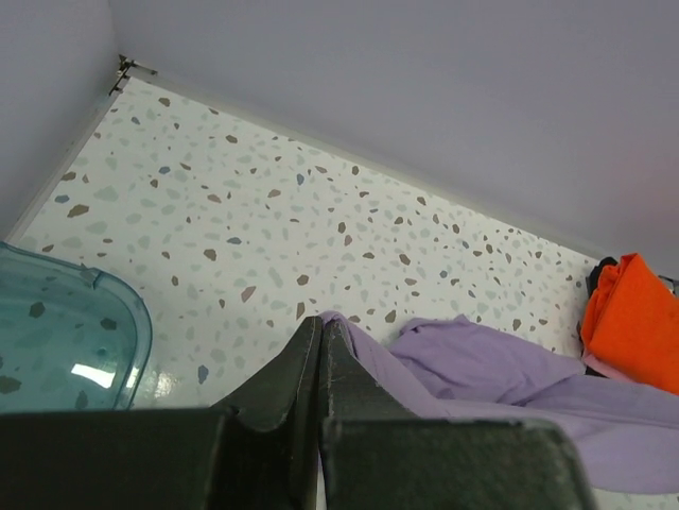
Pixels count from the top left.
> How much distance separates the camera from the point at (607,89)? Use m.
0.539 m.
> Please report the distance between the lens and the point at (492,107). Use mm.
596 mm.
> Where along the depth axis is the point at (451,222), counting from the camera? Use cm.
72.8 cm.
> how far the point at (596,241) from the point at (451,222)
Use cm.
32.6 cm.
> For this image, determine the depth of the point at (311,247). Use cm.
61.6 cm.
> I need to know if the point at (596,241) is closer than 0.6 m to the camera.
No.
